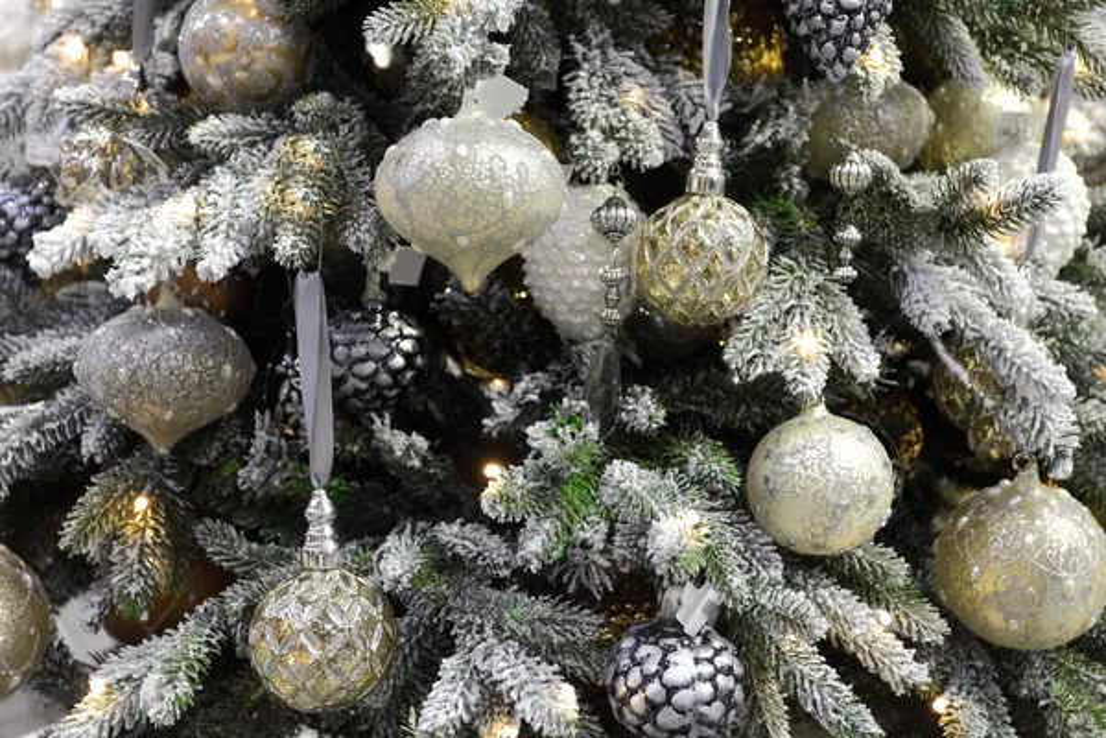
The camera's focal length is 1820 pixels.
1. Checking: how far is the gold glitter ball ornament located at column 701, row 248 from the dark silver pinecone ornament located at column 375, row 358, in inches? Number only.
9
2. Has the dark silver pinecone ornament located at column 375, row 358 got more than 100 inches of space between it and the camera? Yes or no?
No
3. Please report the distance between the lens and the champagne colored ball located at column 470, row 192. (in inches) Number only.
39
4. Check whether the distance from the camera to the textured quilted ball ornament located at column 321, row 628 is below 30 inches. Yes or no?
No
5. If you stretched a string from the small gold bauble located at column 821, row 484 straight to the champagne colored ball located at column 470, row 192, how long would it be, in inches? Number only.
11
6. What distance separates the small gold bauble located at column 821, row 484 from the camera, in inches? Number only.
42
